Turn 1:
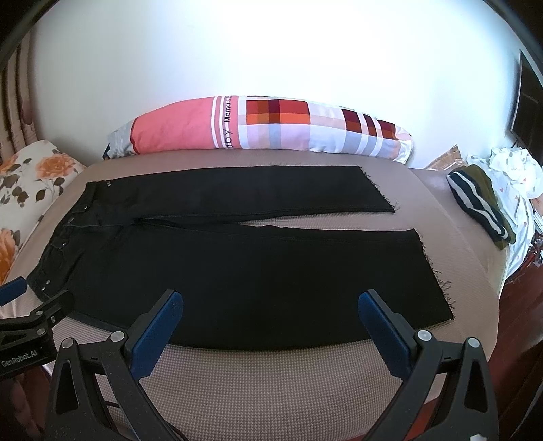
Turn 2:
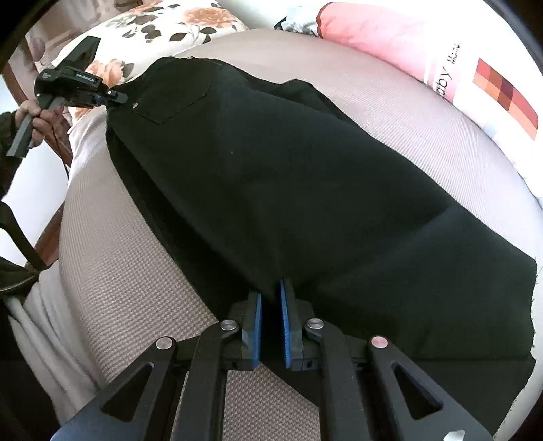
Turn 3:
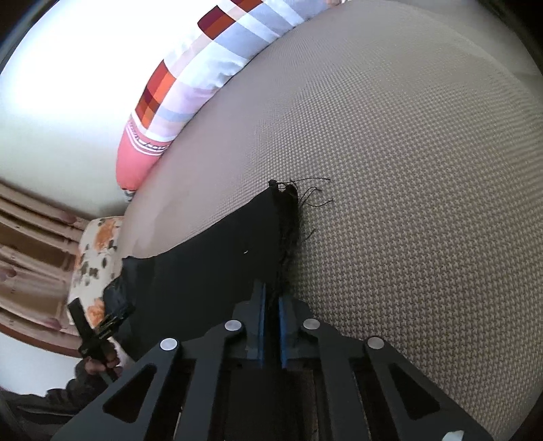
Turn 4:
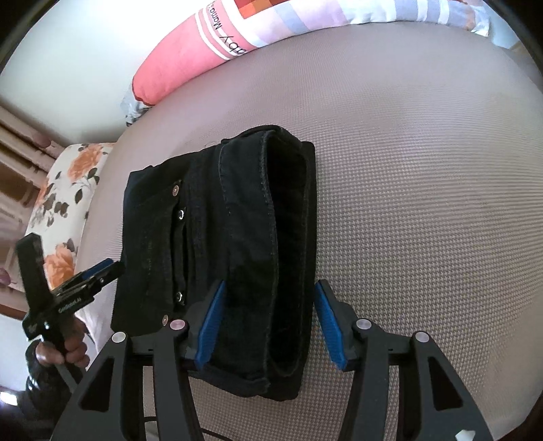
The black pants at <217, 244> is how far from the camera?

Roughly 0.131 m.

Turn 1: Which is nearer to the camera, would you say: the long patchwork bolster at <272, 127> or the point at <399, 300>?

The point at <399, 300>.

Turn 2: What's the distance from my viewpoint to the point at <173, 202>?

Roughly 0.159 m.

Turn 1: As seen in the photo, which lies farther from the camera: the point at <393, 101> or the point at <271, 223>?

The point at <393, 101>.

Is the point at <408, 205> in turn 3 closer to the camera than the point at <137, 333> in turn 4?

Yes.

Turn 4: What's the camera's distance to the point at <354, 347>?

Roughly 0.066 m.

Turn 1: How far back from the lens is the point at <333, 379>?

Roughly 0.177 m.

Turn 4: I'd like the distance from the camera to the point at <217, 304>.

Roughly 0.096 m.

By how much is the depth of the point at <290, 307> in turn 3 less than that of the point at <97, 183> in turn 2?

0.099 m.

